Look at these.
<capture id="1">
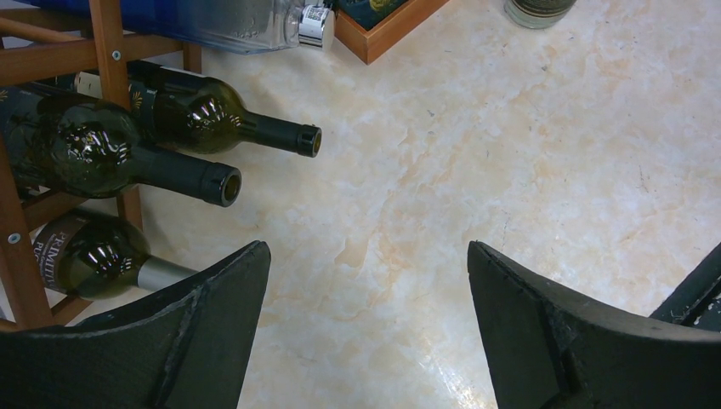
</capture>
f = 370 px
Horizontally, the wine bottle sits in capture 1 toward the left.
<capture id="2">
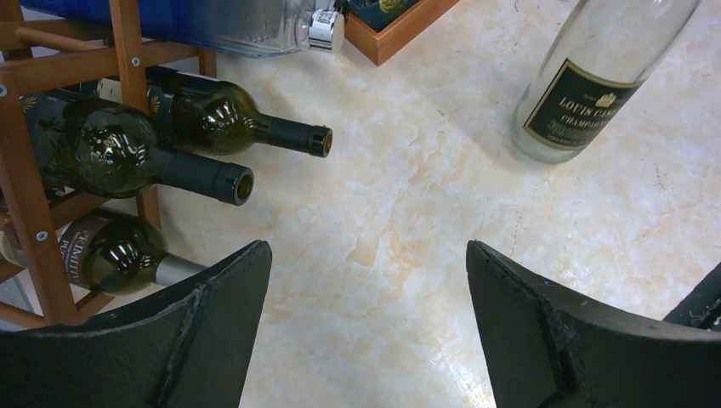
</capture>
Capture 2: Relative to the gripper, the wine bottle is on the right.
